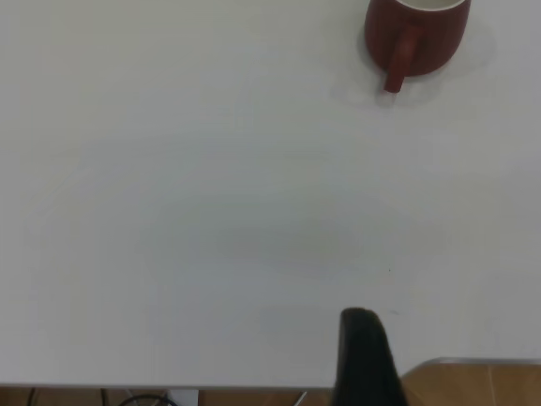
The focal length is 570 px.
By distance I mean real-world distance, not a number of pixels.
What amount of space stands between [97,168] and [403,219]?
0.941ft

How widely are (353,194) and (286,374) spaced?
6.75 inches

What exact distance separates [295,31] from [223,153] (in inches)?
6.48

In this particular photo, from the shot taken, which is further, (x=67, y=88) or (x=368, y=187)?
(x=67, y=88)

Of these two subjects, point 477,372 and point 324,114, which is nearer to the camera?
point 324,114

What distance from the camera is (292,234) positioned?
1.660 feet

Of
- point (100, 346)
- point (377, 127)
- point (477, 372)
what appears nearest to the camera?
point (100, 346)

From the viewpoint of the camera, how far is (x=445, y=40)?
1.736 ft

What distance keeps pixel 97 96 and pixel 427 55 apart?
0.32m

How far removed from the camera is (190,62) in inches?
23.48

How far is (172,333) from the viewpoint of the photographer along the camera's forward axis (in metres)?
0.47

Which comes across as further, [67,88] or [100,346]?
[67,88]

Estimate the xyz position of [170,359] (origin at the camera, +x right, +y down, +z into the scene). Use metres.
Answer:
(-0.081, 0.126, 0.460)

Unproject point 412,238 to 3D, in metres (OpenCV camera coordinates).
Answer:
(0.123, 0.031, 0.501)

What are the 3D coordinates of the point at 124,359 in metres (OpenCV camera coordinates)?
(-0.118, 0.126, 0.461)

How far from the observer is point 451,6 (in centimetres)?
49.2

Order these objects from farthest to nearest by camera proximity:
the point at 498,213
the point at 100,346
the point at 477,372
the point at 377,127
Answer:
the point at 477,372, the point at 377,127, the point at 498,213, the point at 100,346

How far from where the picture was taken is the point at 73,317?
47.8 centimetres

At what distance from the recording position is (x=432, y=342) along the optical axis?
18.10 inches

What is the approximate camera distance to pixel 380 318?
1.543 feet

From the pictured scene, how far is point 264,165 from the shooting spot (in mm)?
539

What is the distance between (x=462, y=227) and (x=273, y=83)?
0.756 ft

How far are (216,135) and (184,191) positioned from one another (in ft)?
0.22
